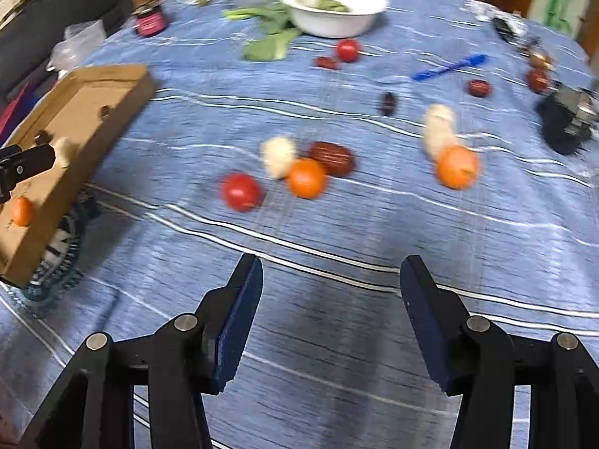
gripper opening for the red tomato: 0.04 m
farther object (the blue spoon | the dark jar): the dark jar
